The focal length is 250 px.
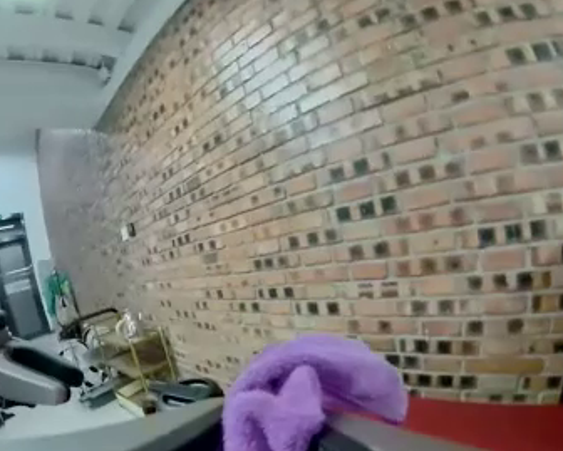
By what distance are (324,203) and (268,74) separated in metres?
0.52

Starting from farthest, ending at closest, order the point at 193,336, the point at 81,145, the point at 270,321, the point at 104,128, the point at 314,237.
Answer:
the point at 81,145 → the point at 104,128 → the point at 193,336 → the point at 270,321 → the point at 314,237

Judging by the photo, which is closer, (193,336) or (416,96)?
(416,96)

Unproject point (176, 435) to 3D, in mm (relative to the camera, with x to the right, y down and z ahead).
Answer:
(-30, 61, 55)

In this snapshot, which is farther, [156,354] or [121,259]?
[121,259]

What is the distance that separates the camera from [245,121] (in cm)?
96.5

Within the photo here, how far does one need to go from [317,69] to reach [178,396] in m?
0.93

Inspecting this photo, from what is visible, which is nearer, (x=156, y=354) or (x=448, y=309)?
(x=448, y=309)

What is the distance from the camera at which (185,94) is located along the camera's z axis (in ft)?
3.80

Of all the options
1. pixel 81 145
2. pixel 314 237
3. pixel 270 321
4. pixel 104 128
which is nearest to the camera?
pixel 314 237

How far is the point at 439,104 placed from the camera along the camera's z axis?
23.56 inches

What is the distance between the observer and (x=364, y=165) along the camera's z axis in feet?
2.40

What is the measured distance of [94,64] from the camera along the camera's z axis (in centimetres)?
171.5

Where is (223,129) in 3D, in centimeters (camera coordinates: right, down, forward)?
(-23.7, -40.7, 103.6)

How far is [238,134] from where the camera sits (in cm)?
99.3

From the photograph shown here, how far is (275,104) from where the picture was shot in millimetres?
882

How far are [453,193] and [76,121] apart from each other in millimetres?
2656

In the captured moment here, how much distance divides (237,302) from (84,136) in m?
2.50

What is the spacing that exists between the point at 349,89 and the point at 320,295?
668 mm

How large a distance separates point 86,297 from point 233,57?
3.76 m

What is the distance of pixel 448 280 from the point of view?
0.62 meters

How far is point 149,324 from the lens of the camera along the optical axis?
1695 millimetres

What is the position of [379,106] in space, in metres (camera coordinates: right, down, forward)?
(0.279, -0.344, 0.690)
